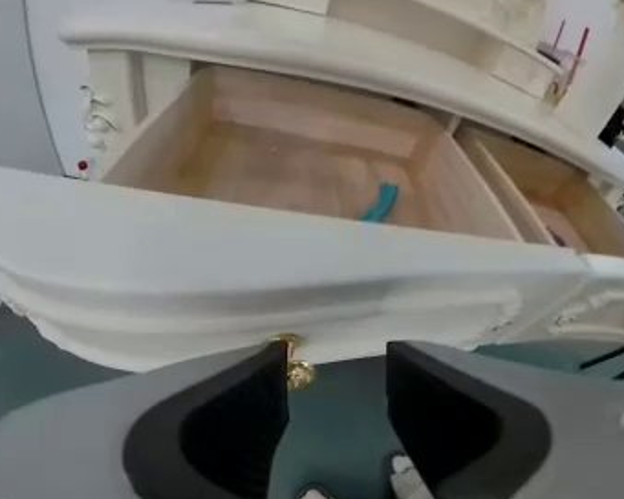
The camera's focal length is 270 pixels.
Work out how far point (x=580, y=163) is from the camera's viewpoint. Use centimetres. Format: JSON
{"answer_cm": 29.4}
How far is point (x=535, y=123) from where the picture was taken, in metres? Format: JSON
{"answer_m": 0.272}
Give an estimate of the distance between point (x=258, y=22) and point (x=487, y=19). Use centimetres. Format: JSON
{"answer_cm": 57.7}
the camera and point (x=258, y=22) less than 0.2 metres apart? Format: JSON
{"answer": false}
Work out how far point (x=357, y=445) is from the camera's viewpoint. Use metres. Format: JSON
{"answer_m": 0.580}
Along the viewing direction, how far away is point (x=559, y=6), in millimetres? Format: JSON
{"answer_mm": 373}
